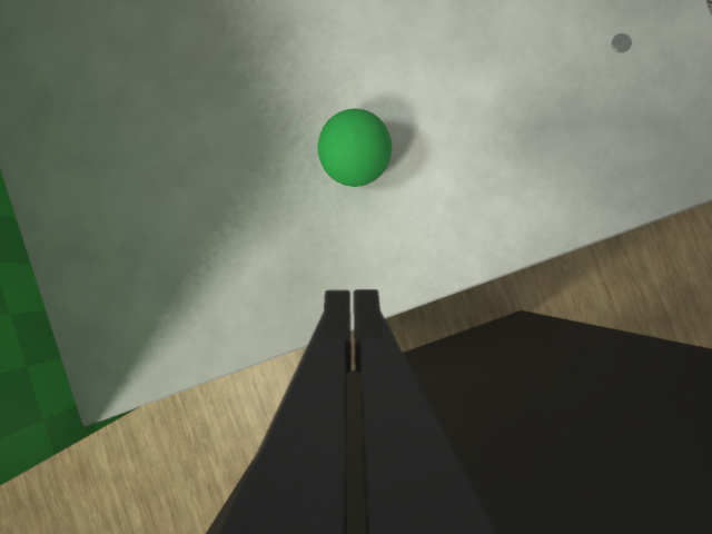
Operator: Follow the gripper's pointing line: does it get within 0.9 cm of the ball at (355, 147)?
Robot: no
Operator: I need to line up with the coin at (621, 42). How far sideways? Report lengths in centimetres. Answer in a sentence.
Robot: Measured left/right from the fingertips, the coin at (621, 42) sits 26.8 cm right.
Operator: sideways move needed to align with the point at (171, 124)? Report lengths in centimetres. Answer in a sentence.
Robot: The lateral shift required before the jaws line up with the point at (171, 124) is 17.9 cm left.
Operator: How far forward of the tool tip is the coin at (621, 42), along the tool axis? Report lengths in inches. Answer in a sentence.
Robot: The coin at (621, 42) lies ahead of the gripper tips, along the gripper axis, by 12.5 in.
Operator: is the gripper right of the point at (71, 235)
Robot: yes
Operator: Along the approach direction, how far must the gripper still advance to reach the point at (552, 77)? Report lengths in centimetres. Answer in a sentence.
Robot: In the gripper's forward direction, the gap from the tips to the point at (552, 77) measures 30.0 cm.
